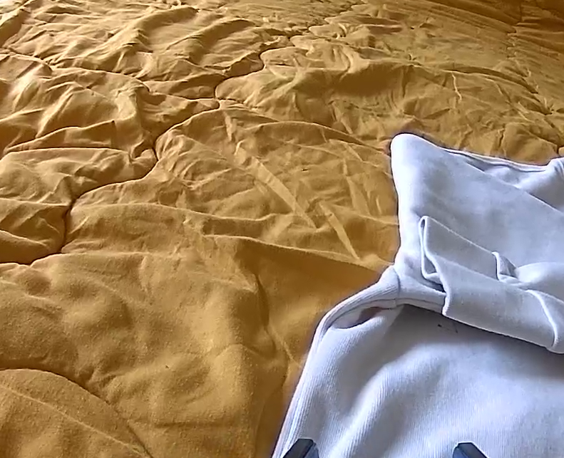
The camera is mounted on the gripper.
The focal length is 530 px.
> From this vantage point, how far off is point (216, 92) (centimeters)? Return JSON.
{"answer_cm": 46.6}
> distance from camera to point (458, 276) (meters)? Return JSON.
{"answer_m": 0.234}
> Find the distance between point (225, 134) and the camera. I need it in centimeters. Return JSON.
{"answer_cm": 38.7}
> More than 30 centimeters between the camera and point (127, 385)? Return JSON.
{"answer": false}
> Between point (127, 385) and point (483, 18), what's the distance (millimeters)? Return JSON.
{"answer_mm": 1410}
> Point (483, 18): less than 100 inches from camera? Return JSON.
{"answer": true}
